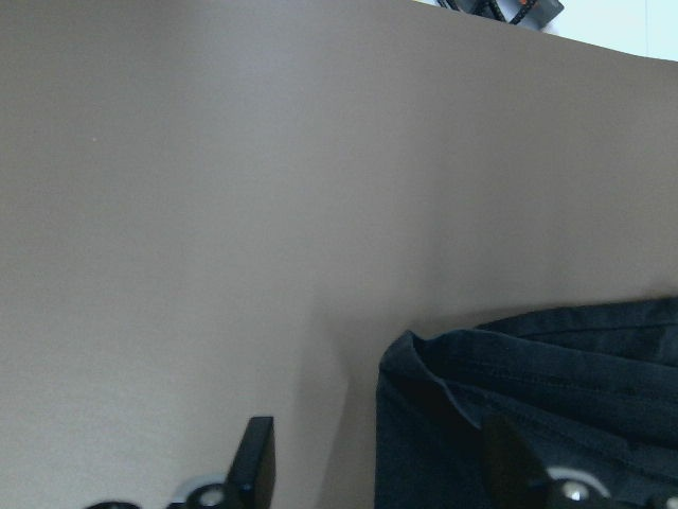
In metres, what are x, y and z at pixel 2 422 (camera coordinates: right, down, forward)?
(-0.145, 0.071, 0.211)

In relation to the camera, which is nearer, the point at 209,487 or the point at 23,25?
the point at 209,487

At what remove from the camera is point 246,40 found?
0.936ft

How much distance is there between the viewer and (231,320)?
0.242m

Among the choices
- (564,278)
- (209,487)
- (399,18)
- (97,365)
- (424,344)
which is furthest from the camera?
(399,18)

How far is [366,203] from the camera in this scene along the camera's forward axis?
10.76 inches

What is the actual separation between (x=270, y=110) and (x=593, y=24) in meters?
0.325

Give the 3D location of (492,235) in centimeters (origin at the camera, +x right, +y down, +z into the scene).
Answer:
(8.7, -1.2, 28.0)

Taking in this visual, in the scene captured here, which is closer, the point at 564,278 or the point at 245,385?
the point at 245,385

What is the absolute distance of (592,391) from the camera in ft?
0.852

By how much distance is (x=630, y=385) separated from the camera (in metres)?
0.264

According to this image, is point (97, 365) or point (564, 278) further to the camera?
point (564, 278)

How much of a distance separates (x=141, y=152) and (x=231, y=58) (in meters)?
0.075

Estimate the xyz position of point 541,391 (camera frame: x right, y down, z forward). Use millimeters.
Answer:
(106, 70, 258)

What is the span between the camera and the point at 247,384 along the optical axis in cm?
23.3

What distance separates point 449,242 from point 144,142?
174 mm

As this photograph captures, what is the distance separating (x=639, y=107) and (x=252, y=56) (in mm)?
250

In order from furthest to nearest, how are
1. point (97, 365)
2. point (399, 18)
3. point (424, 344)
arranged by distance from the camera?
point (399, 18), point (424, 344), point (97, 365)

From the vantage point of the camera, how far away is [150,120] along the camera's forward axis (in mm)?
268

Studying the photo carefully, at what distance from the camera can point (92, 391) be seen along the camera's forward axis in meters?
0.221

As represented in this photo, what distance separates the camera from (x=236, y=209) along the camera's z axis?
260 millimetres

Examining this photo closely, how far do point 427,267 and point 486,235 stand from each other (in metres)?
0.042

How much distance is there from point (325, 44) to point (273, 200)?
104 mm
